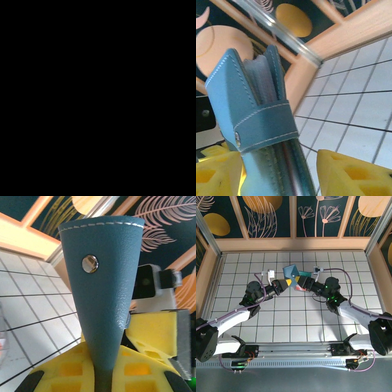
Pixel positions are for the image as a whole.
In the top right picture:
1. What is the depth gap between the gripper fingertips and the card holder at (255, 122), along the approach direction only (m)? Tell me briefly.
About 0.005 m along the axis.
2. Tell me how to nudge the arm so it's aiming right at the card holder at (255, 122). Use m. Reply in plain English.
0.013 m to the left and 0.022 m up to line up with the card holder at (255, 122).
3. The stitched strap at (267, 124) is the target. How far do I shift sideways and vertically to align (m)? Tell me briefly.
That's 0.006 m to the left and 0.023 m up.
